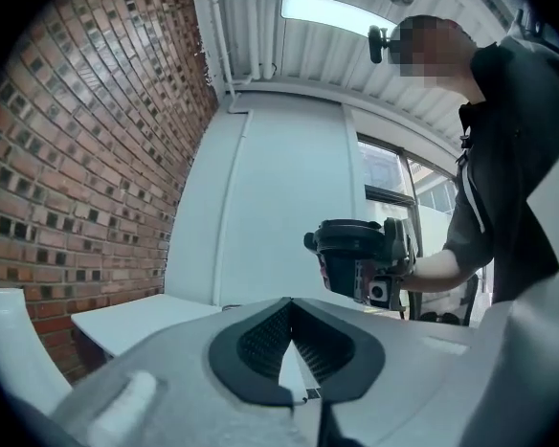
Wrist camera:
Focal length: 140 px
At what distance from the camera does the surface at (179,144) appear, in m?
0.830 metres
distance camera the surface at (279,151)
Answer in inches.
42.2 inches
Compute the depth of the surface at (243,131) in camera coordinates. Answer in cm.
109.5 centimetres
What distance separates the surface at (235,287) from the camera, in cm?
83.6 centimetres
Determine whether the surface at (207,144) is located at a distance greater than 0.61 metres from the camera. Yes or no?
yes
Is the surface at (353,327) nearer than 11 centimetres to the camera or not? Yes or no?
yes
